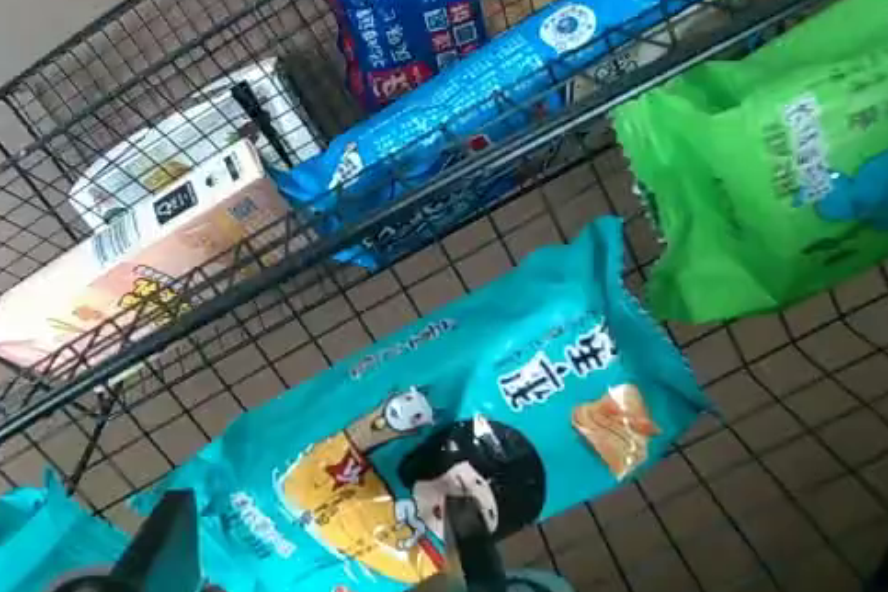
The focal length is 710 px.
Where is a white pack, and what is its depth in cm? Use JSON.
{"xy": [166, 201], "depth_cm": 31.9}
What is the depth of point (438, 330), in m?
0.152
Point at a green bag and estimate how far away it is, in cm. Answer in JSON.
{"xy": [800, 175], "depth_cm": 12.1}
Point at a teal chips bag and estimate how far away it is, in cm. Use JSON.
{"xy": [451, 416], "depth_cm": 14.1}
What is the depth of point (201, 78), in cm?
48.4
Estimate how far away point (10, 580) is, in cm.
16.2
